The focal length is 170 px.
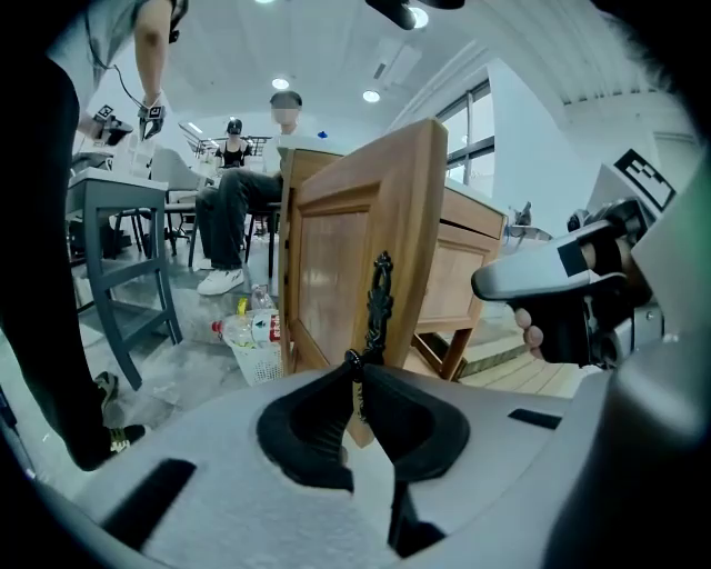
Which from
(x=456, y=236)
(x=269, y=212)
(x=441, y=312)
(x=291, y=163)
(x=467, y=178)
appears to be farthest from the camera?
(x=467, y=178)

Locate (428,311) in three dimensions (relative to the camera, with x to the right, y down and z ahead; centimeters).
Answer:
(19.0, 7.9, 41.1)

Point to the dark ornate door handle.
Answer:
[380, 300]

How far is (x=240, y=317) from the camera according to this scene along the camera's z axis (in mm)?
503

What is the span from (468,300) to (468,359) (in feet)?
1.179

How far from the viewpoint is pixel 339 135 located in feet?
15.267

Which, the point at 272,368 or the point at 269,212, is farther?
the point at 269,212

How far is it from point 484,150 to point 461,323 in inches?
157.94

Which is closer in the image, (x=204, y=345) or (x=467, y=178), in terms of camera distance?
(x=204, y=345)

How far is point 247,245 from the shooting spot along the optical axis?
1138 millimetres

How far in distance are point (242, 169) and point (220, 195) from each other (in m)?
0.162

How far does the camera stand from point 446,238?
351 millimetres

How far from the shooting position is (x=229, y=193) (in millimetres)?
546

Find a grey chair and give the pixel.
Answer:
[123,273]

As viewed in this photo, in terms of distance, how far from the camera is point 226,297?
2.169 ft

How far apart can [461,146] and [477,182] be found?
3.626 ft

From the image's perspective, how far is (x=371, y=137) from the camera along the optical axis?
189.55 inches

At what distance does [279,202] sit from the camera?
81.1cm

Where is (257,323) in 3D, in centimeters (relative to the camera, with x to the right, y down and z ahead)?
(-29.9, 13.1, 46.6)
